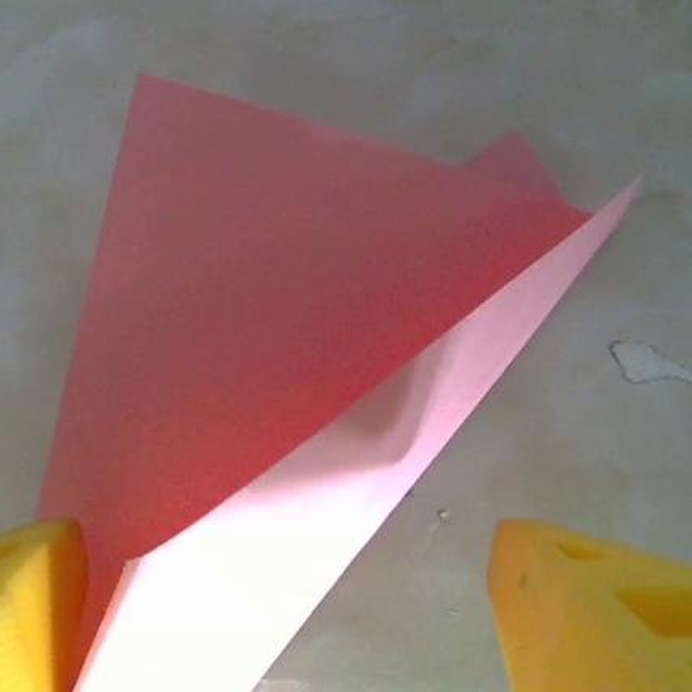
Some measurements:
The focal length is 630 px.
Lateral shift needed to align the end effector with the paper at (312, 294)? Report lengths in centimetres.
-> Right: 0.4 centimeters
find the forward offset of the paper from the fingertips along the gripper's axis
(A) 1.7 centimeters
(B) 3.3 centimeters
-> B
up or down in the picture so the gripper points at the paper
(A) down
(B) up
-> B
